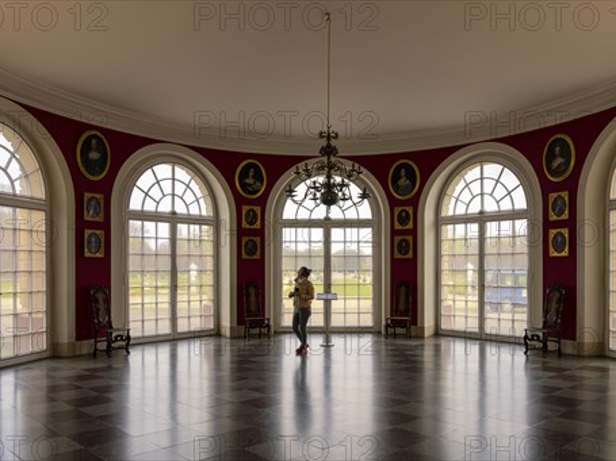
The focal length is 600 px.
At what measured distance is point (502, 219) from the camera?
10771mm

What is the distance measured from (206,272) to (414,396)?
6.21 meters

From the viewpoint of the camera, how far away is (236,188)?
1174 cm

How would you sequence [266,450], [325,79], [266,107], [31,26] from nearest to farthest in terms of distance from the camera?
[266,450] → [31,26] → [325,79] → [266,107]

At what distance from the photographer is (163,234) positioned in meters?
11.2

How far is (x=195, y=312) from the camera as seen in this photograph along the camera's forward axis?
457 inches

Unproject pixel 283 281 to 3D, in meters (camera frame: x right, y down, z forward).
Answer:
(-0.50, 1.05, 12.27)

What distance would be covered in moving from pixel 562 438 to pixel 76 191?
7.69m

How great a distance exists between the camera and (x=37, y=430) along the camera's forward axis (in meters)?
5.38

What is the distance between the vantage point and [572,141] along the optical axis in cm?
933

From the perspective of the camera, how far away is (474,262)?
1125cm

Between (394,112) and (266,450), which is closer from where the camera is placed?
(266,450)

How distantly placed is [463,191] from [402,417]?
6630mm

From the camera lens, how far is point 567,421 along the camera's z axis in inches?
218

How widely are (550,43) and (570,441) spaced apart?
431 cm

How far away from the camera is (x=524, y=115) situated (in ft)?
32.1

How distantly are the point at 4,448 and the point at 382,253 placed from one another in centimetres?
831

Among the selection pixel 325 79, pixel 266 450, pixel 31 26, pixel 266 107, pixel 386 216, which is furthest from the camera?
pixel 386 216

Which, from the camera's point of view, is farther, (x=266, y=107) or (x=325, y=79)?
(x=266, y=107)

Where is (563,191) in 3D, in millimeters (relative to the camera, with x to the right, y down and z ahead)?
(4118, -631, 9503)

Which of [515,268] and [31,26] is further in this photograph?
[515,268]

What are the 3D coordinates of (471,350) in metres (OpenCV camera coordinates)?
(2.69, 1.98, 9.75)

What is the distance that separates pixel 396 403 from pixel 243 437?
1.86 m
